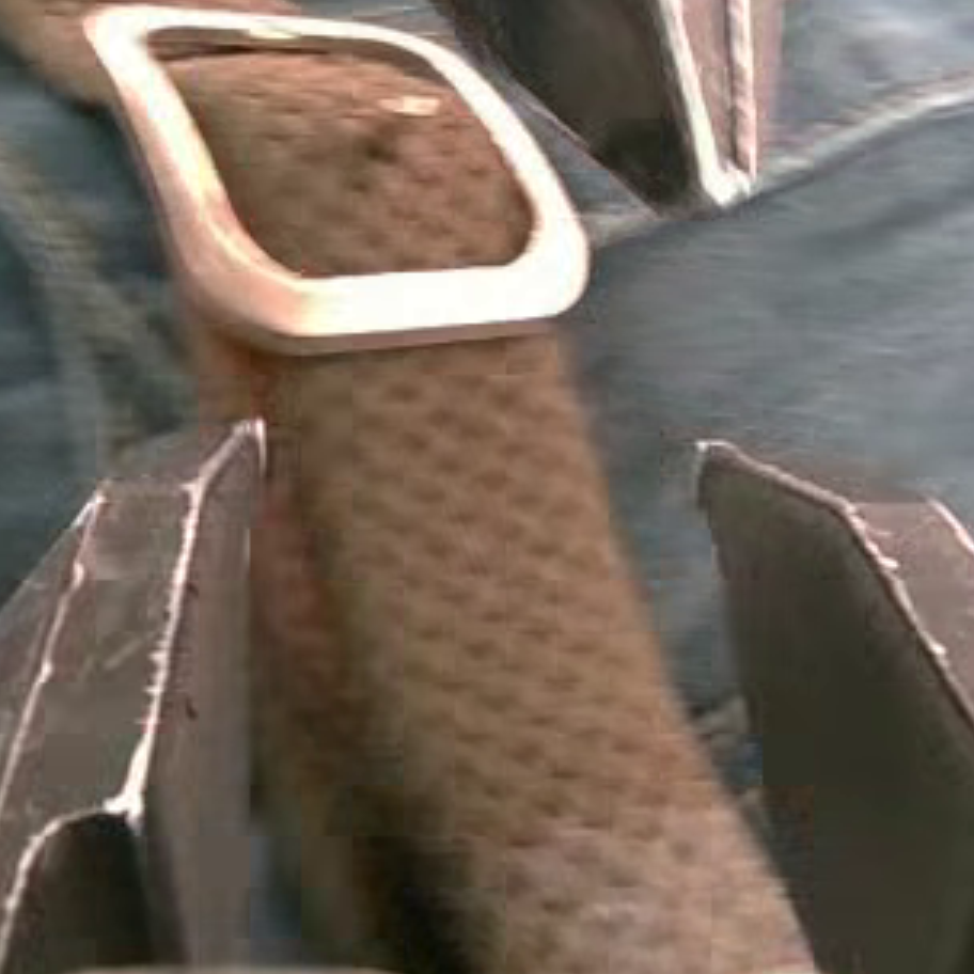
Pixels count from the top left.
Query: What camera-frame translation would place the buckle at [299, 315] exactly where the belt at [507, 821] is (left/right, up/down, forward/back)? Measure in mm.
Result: 17mm right, then 37mm down, then 17mm back
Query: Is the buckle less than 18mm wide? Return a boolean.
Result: false
